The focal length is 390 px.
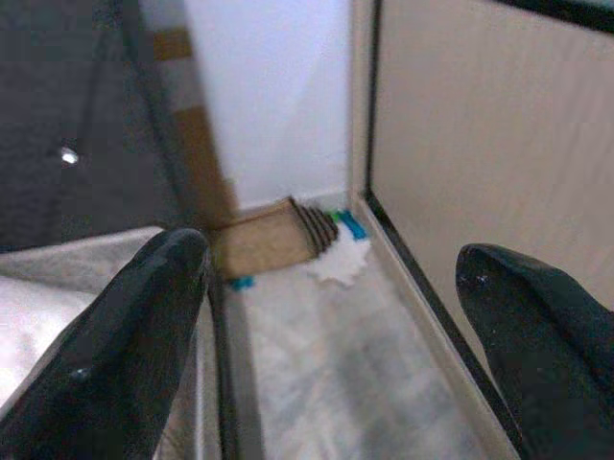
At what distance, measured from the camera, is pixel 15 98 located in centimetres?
51.9

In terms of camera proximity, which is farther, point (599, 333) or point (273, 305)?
point (273, 305)

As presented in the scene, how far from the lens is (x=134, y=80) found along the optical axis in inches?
21.48

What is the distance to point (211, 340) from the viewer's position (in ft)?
2.221

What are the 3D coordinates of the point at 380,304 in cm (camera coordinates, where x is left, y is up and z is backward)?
(-17.6, -18.9, -100.7)

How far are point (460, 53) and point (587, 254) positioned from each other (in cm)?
35.5

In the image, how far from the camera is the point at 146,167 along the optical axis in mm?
624

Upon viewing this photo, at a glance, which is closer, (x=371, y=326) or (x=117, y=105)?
(x=117, y=105)

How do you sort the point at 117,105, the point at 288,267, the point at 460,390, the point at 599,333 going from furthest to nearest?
the point at 288,267, the point at 460,390, the point at 117,105, the point at 599,333

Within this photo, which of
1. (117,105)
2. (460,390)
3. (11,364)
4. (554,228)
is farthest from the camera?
(460,390)

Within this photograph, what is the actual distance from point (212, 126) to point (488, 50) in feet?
2.285

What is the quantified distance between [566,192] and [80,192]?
2.283 ft

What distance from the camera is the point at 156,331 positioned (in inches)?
2.72

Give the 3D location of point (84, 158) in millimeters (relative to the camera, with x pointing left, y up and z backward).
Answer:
(346, 111, -590)

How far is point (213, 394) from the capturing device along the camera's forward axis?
0.612m

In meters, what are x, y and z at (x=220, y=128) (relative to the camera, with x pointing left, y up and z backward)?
(0.244, 0.272, -1.032)

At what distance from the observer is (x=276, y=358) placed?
920 mm

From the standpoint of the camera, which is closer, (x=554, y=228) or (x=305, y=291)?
(x=554, y=228)

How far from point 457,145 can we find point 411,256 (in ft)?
1.153

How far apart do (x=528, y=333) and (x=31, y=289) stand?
47.8cm

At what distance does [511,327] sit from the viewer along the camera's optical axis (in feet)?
0.257

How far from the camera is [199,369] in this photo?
56.2cm

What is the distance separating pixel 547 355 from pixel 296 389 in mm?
871
